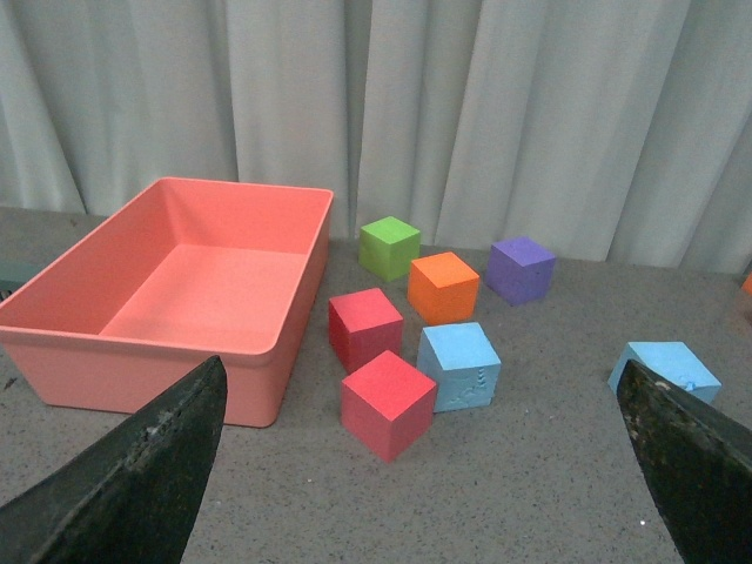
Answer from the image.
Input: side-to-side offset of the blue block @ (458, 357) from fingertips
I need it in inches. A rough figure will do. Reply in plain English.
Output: Lining my fingers up with the blue block @ (458, 357) takes a sideways move of 3 inches right.
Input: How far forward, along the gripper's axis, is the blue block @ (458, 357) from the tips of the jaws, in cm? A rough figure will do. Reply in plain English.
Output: The axial distance from the jaws to the blue block @ (458, 357) is 27 centimeters.
